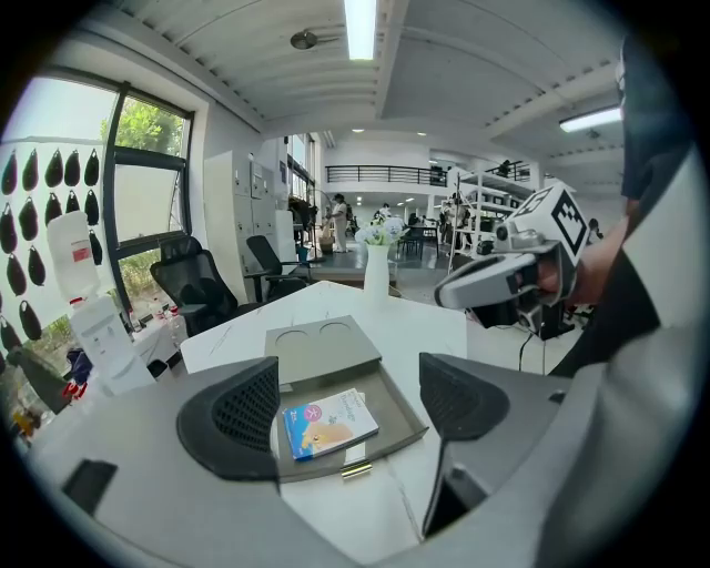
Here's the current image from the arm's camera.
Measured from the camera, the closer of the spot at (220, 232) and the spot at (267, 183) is the spot at (220, 232).
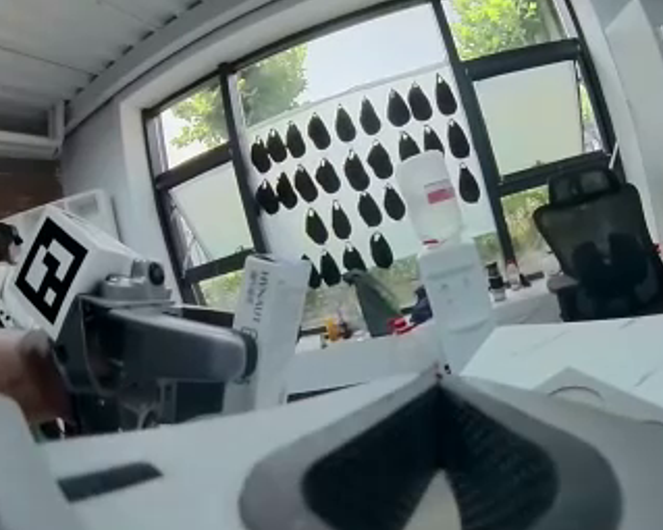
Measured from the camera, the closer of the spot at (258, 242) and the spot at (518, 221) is the spot at (518, 221).
